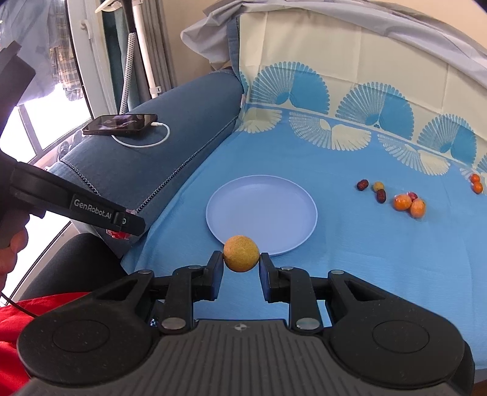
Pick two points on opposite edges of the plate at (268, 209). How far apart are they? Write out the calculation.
Real size ≈ 20.1 cm
Opposite edges: (209, 199), (315, 226)
Size in the image = √((315 - 209)² + (226 - 199)²) = 109 px
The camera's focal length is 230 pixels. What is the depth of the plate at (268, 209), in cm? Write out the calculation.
Distance from the camera = focal length · real size / size in the image = 230 · 20.1 / 109 = 42.4 cm
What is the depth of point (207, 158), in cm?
55.8
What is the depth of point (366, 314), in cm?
5.7
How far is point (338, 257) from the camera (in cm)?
34.8
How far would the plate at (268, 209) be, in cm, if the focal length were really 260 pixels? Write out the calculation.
Distance from the camera = focal length · real size / size in the image = 260 · 20.1 / 109 = 47.9 cm
